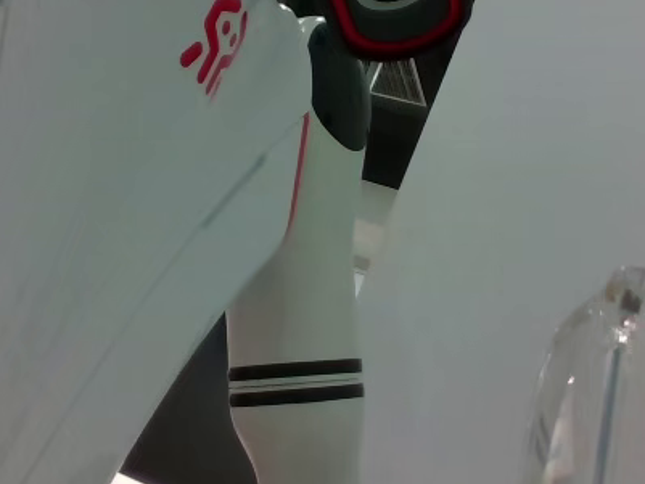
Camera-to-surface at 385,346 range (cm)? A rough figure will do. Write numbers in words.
eighty-six centimetres
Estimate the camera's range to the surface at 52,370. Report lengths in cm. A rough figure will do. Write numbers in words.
twenty-eight centimetres
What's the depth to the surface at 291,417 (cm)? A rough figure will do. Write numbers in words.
forty-seven centimetres
